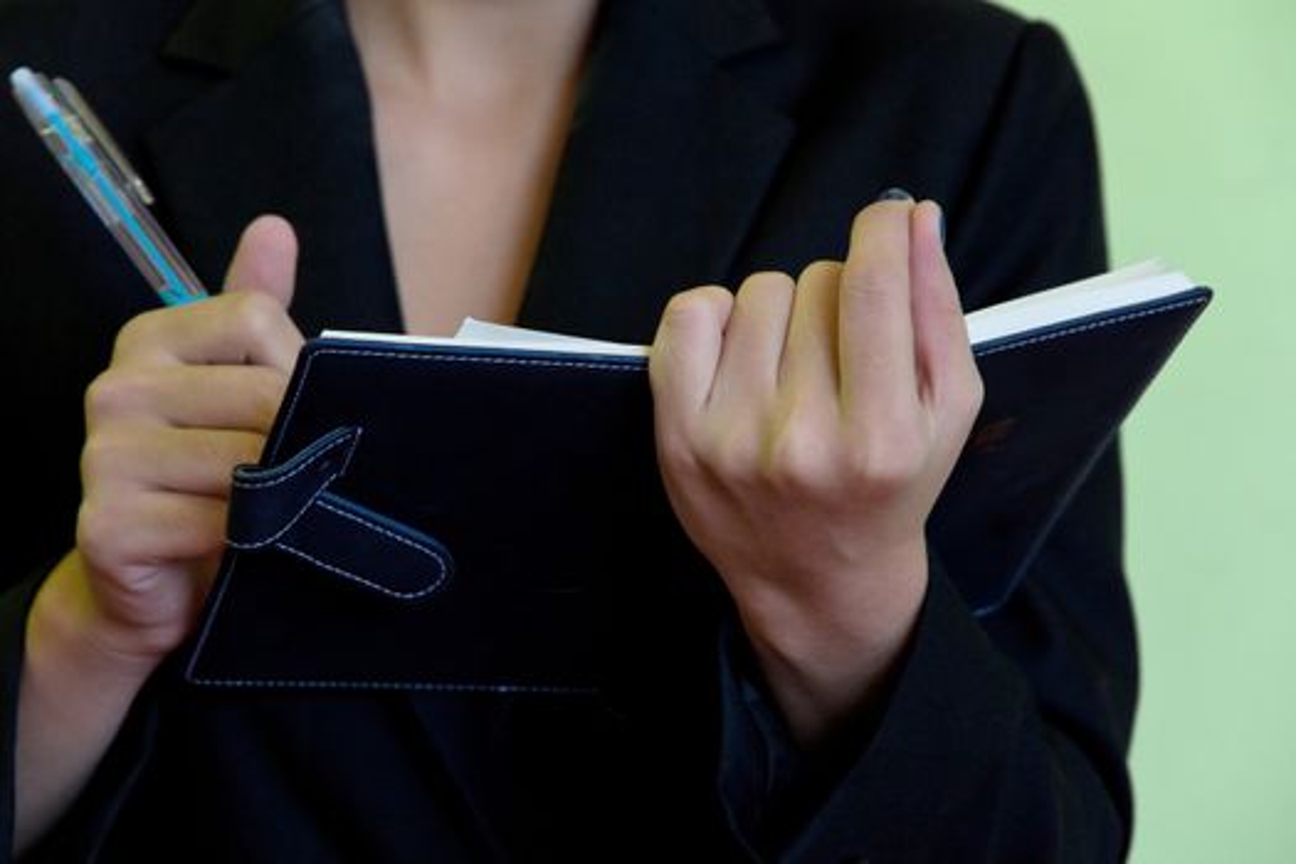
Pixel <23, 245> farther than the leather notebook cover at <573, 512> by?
16.0cm
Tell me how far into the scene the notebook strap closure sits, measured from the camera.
78.3cm
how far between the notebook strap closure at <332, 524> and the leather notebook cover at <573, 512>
6.6cm
